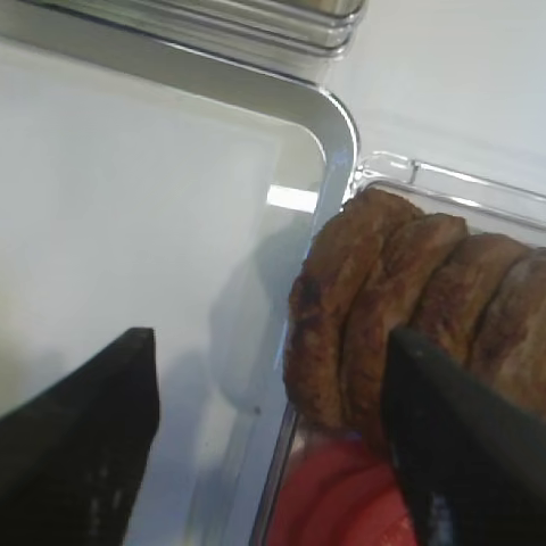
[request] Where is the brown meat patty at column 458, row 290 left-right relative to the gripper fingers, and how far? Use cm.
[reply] 6.1cm right
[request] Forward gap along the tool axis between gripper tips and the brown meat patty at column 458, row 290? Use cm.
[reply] about 6.0cm
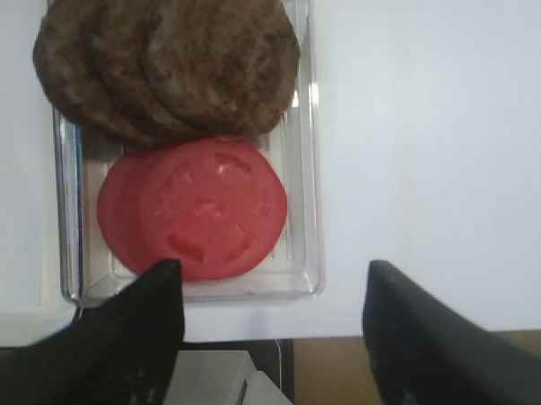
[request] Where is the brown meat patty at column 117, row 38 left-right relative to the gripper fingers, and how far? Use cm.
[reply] 7.2cm left
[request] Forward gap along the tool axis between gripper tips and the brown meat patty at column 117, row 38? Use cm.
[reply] about 11.4cm
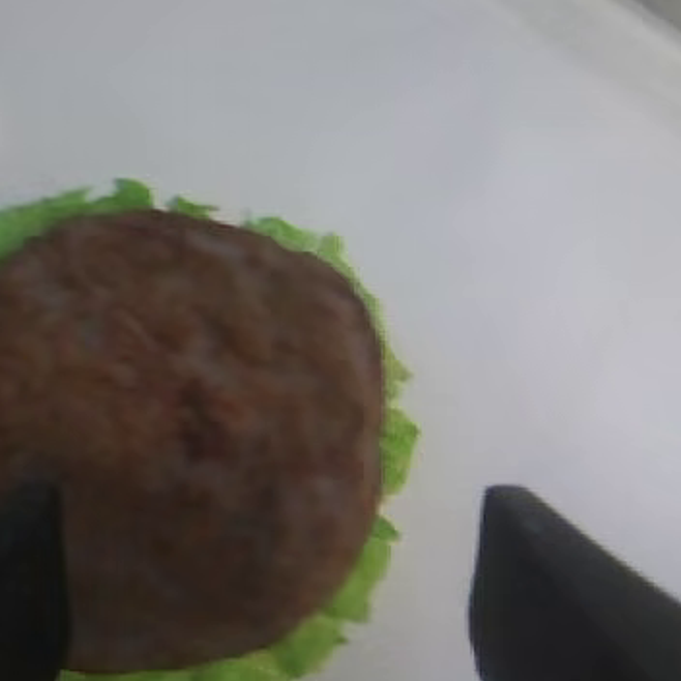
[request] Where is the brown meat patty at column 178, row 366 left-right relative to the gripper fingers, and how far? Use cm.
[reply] 1.7cm left
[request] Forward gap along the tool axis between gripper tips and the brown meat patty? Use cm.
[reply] about 5.9cm
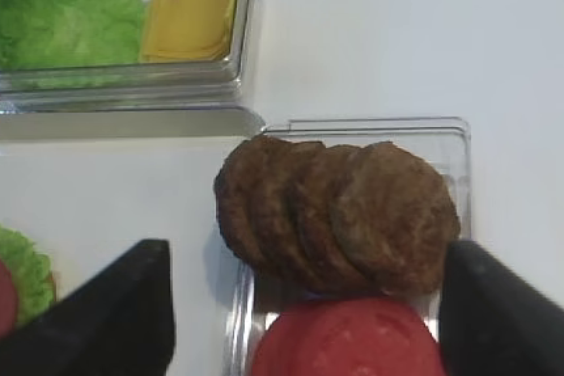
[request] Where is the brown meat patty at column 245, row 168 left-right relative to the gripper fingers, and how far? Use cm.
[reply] 3.5cm left
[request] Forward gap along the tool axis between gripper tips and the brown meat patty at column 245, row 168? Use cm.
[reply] about 23.8cm
